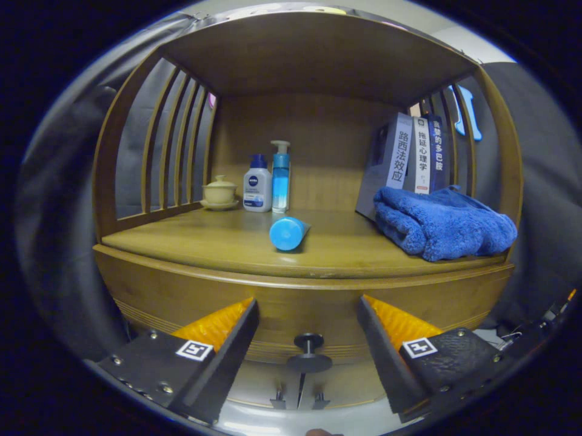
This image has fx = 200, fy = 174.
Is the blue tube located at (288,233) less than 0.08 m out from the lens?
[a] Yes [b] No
[b]

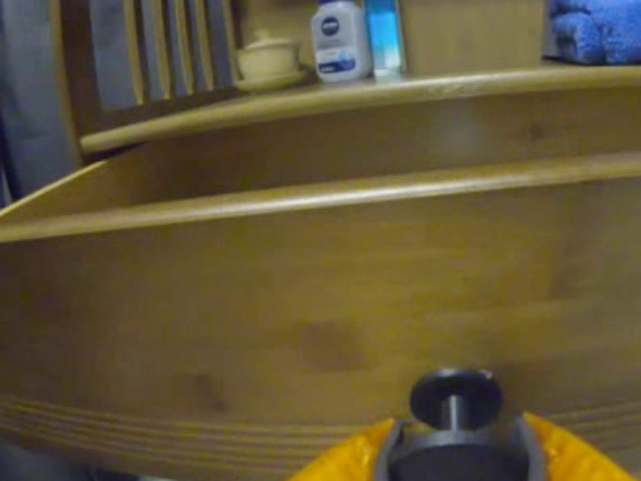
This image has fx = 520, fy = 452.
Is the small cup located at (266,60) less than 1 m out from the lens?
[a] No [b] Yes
[b]

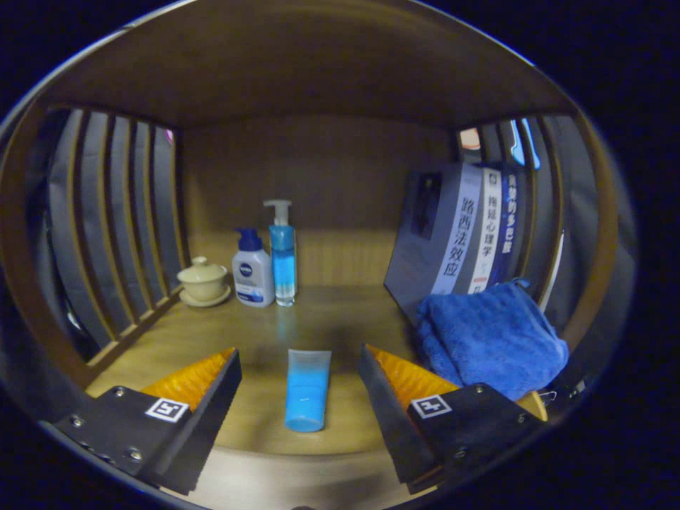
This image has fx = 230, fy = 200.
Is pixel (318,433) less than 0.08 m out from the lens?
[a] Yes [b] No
[b]

